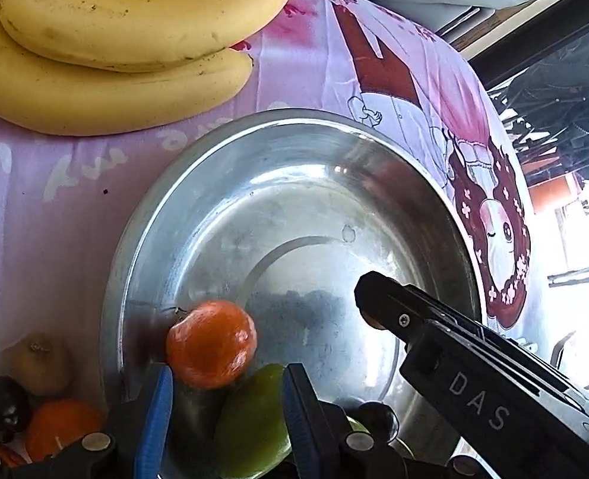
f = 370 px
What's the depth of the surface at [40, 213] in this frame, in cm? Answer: 13 centimetres
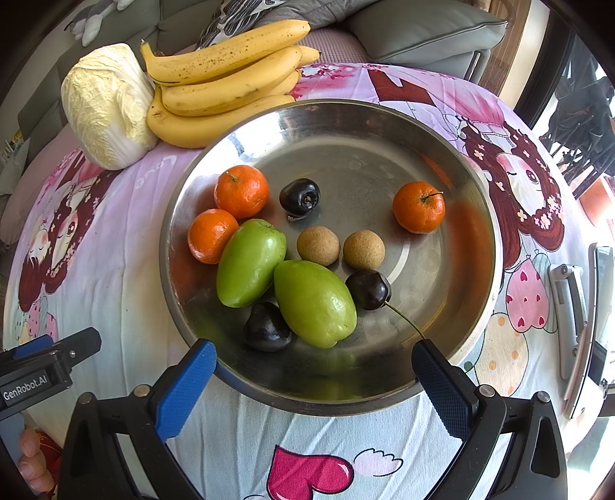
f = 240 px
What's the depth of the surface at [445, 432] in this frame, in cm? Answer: 11 centimetres
